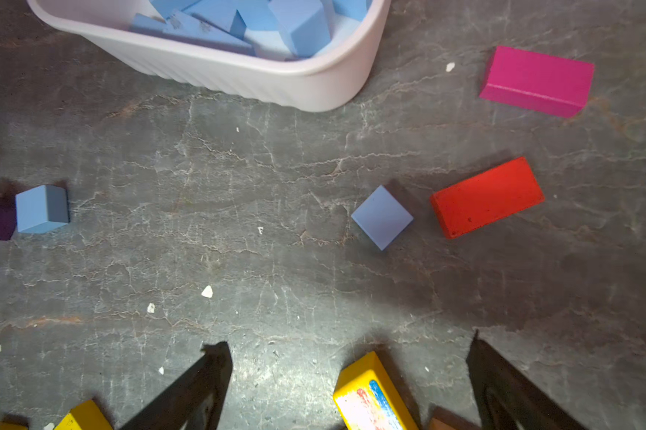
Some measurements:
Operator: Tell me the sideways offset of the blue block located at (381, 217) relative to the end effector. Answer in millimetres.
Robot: right by 22
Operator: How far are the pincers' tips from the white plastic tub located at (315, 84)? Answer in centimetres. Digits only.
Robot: 13.5
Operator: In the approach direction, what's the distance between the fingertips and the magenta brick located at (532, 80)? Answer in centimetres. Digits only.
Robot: 12.0
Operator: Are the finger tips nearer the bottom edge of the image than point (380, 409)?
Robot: No
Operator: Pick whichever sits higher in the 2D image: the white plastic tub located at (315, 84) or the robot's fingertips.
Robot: The white plastic tub located at (315, 84)
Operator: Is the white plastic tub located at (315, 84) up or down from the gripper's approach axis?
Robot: up
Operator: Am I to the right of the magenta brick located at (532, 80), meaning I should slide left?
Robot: No
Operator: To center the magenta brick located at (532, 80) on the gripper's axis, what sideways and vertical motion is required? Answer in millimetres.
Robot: right by 120, up by 90
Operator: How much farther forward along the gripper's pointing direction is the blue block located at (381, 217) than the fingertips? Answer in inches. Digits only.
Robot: 3.3
